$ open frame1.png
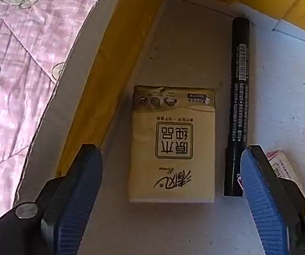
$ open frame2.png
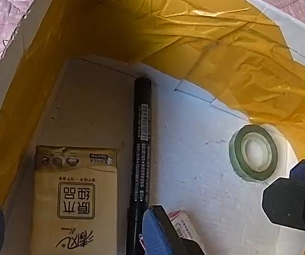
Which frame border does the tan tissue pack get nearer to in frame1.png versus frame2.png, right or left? right
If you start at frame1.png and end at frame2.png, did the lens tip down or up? up
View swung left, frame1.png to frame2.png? no
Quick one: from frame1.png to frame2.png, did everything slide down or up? down
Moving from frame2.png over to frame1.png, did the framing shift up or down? down
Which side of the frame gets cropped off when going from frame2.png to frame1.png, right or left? right
